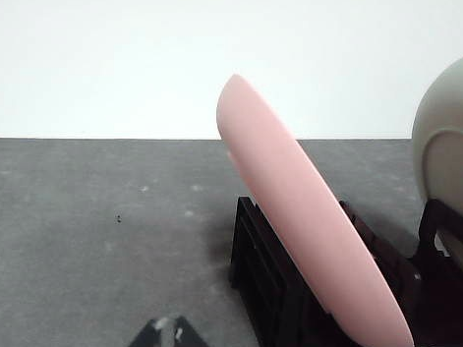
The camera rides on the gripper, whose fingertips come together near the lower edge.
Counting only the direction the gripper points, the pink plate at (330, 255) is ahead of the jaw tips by 77 millimeters.
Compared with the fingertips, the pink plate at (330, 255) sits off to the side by 71 millimeters right.
